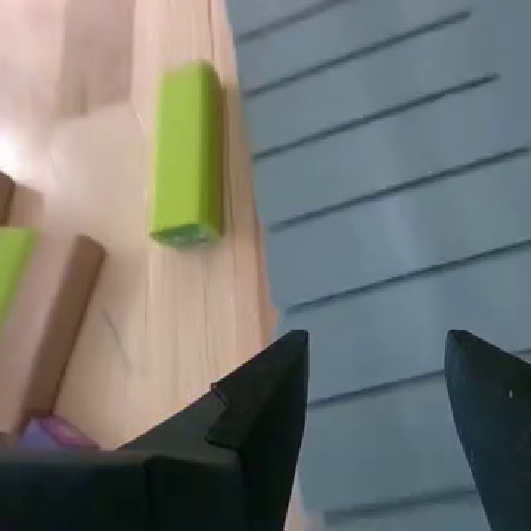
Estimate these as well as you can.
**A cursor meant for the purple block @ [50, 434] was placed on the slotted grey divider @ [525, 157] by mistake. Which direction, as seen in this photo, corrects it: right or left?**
Left.

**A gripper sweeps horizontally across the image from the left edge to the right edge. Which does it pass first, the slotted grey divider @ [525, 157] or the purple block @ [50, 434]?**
The purple block.

